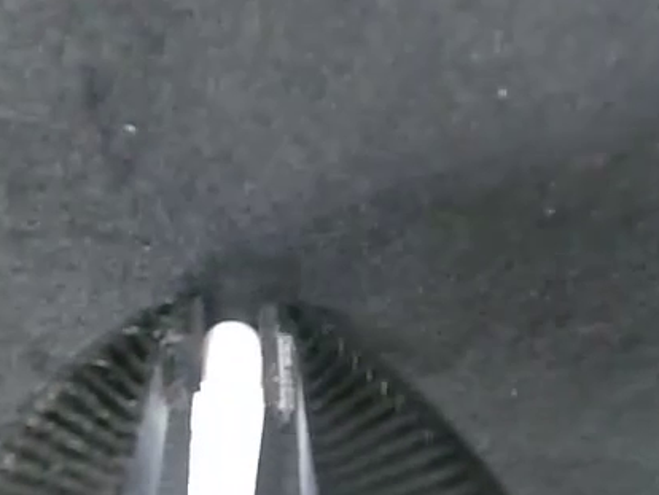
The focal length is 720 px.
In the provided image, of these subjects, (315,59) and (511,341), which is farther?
(511,341)

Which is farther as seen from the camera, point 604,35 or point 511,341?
point 511,341

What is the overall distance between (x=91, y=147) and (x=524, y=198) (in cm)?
6.9

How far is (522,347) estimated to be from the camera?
0.13m

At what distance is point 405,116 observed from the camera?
0.11 metres

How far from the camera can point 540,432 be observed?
0.474 feet

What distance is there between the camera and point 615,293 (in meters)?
0.13

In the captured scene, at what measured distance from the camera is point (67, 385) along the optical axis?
0.10 metres

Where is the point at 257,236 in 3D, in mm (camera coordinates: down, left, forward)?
(-2, 12, 121)

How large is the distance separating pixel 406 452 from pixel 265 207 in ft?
0.15

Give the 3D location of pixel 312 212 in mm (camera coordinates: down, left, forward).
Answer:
(-6, 3, 118)

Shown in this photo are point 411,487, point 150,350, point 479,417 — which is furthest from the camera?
point 479,417

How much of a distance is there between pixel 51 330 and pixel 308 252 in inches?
2.00

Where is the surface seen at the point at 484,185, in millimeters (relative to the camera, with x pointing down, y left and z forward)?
(-10, -24, 115)

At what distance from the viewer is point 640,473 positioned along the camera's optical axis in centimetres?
15.2

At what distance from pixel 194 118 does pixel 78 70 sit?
1.9 cm

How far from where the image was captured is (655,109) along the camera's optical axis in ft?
0.36

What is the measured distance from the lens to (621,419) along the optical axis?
0.14 m

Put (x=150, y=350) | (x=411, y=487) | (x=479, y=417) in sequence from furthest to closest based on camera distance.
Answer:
(x=479, y=417) > (x=150, y=350) > (x=411, y=487)

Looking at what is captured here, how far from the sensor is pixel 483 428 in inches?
5.74

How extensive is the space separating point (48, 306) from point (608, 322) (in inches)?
3.92

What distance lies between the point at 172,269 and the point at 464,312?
0.05m
